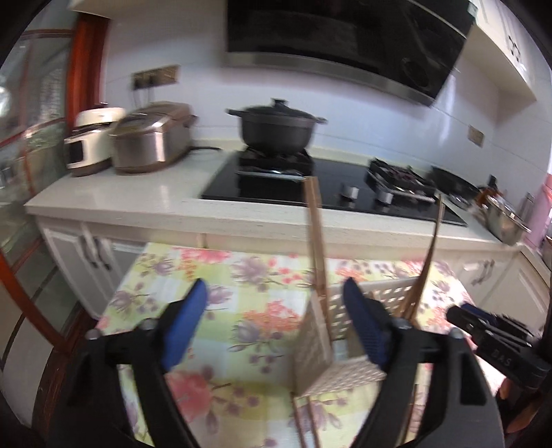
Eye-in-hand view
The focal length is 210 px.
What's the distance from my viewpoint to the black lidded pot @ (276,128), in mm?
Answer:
506 millimeters
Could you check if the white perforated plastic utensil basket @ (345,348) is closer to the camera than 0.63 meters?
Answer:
yep
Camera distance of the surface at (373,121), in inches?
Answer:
31.9 inches
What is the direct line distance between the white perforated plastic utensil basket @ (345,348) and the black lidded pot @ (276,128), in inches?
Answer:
19.9 inches
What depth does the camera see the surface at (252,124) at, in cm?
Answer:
51.8 centimeters
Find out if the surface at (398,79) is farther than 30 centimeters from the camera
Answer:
yep
